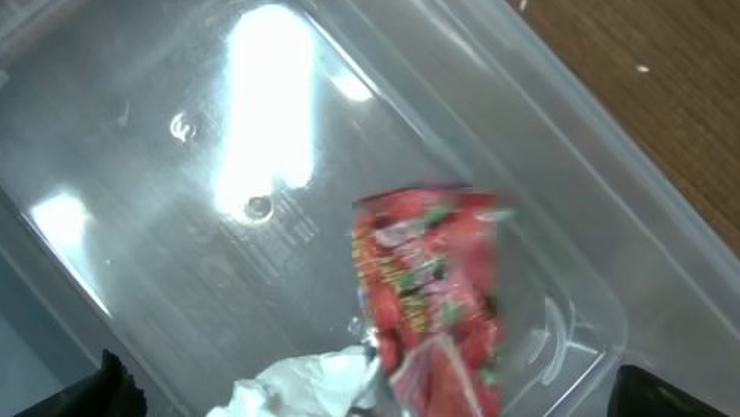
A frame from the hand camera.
Query: Say which is more distant from the camera: the spot at pixel (73, 370) or the red-and-white wrapper.
Result: the spot at pixel (73, 370)
Query: Depth to the spot at pixel (391, 230), please.
Result: around 184 millimeters
Query: What is the depth value of the spot at pixel (538, 218)?
Result: around 233 millimeters
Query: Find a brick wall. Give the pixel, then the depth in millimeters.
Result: I can't answer that: there isn't a brick wall in the photo.
